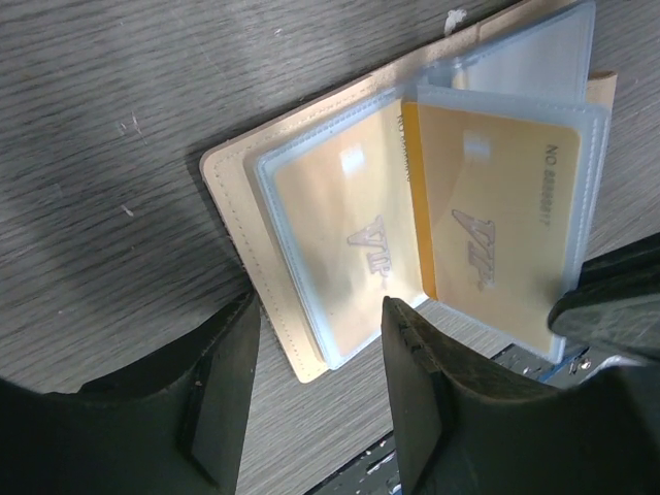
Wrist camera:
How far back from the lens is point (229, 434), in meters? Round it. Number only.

0.10

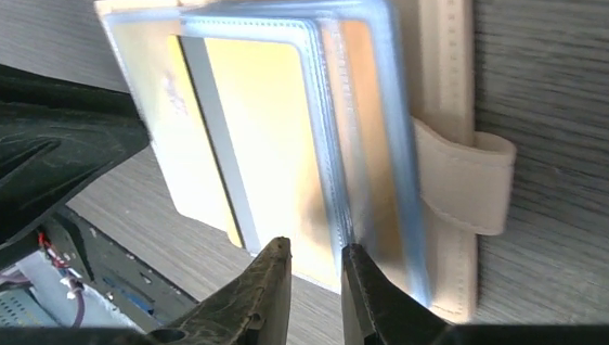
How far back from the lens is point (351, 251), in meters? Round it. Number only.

0.13

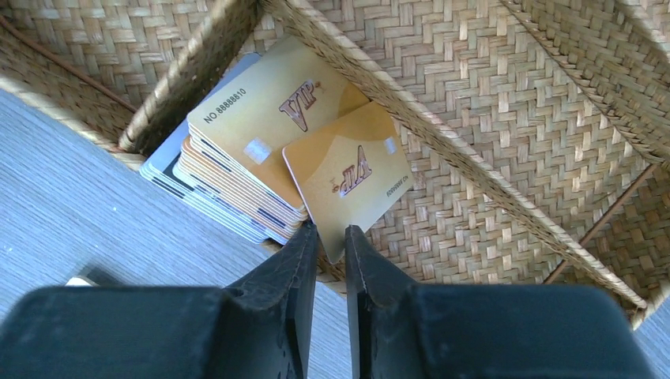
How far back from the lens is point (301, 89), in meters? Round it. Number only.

0.15

